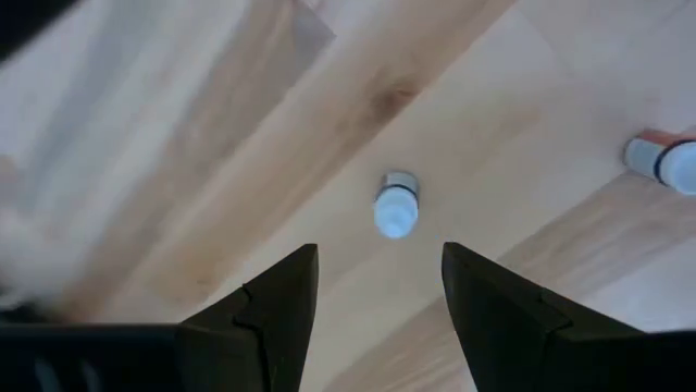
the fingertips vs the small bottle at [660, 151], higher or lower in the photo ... lower
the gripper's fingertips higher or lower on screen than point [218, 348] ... higher
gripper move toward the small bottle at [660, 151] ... 109 mm right / 27 mm up / 37 mm forward
